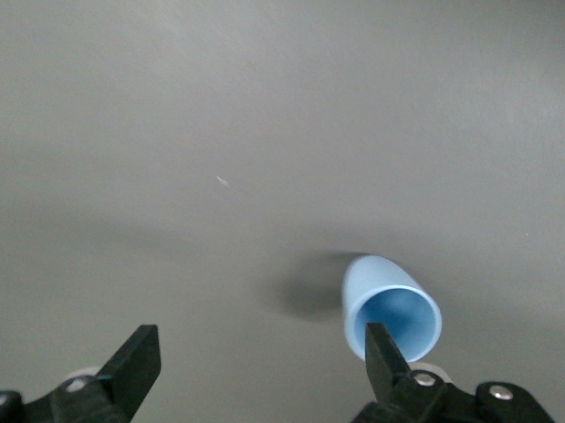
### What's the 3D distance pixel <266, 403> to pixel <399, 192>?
31.1 centimetres.

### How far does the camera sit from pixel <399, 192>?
38.0 centimetres.

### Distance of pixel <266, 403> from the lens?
44.8 centimetres.

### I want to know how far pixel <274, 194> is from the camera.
38.6 centimetres.

